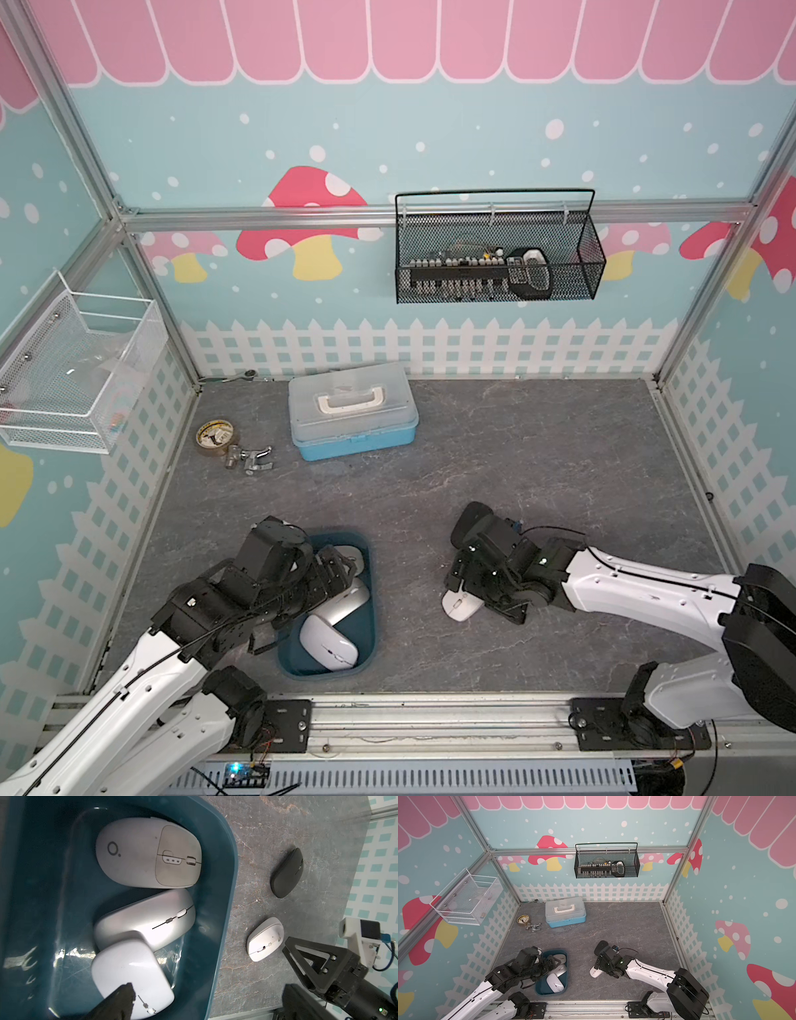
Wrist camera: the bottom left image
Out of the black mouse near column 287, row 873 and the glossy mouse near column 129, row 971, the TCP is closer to the glossy mouse.
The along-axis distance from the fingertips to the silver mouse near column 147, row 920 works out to 7.6 cm.
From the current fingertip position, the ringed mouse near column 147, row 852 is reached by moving 5.3 cm to the left, 6.5 cm up and 8.5 cm forward.
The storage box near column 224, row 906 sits 9.8 cm from the gripper's fingertips.
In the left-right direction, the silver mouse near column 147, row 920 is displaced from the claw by 6.0 cm to the left.
